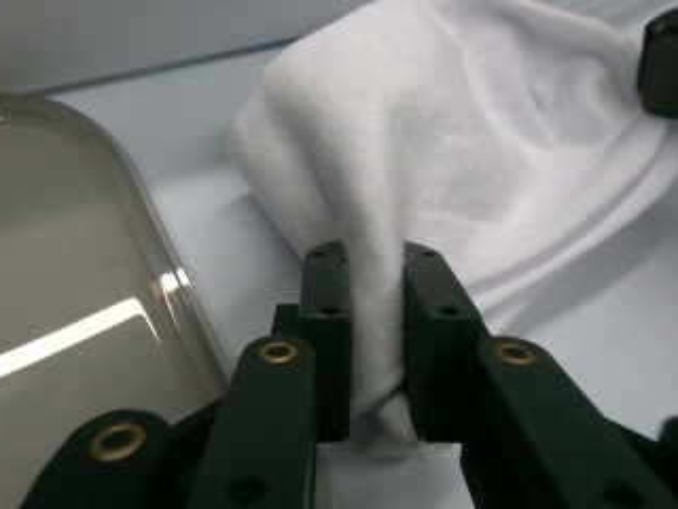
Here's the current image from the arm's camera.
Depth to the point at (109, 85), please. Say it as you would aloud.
one hundred forty-six millimetres
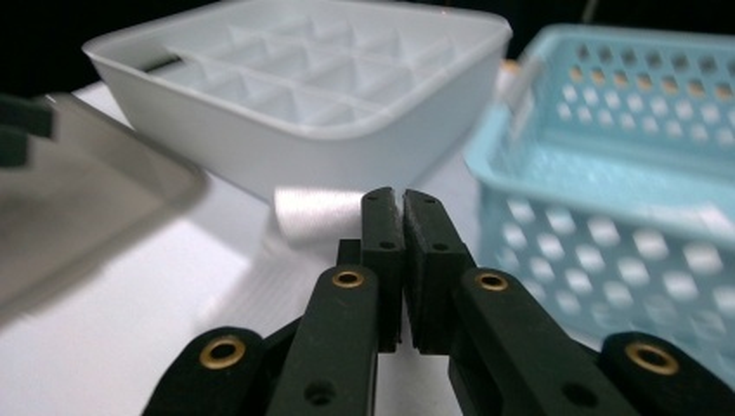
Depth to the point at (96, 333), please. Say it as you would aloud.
two hundred millimetres
